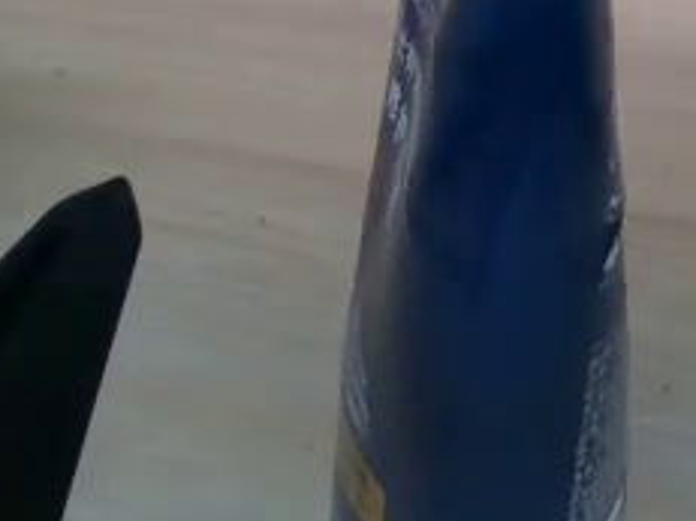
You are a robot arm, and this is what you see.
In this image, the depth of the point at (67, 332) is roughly 10 cm.
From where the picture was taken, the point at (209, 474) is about 26 cm away.
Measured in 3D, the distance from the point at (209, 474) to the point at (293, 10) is 26 cm.
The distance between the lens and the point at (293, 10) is 46 cm.
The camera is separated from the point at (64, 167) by 37 cm.
